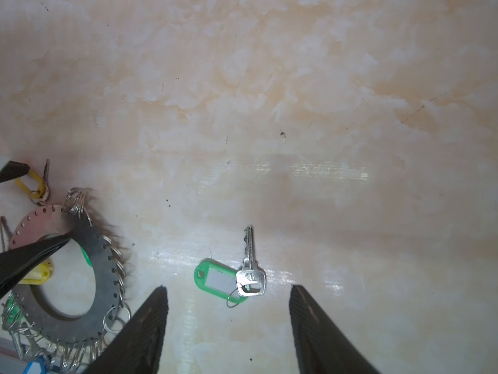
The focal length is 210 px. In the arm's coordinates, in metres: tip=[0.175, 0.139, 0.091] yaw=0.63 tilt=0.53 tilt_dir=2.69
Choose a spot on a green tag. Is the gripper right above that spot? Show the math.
Green tag: at (217, 281)
Where the gripper would land: (251, 243)
Gap right in the picture ≈ -0.029 m
Gap up in the picture ≈ -0.032 m
Picture right, in the arm's axes = (cos(yaw), sin(yaw)) = (cos(0.63), sin(0.63)) = (0.808, 0.589)
Picture up, in the arm's axes = (-sin(yaw), cos(yaw)) = (-0.589, 0.808)
Move = gap right × picture right + gap up × picture up = -0.029 × (0.808, 0.589) + (-0.032) × (-0.589, 0.808) = (-0.005, -0.043) m
Target = tip + move = (0.175, 0.139) + (-0.005, -0.043) = (0.170, 0.096) m
Length of the move = √((-0.005)² + (-0.043)²) = 0.043 m
Lined up (within 0.02 m)? 0.043 ≥ 0.02, so no
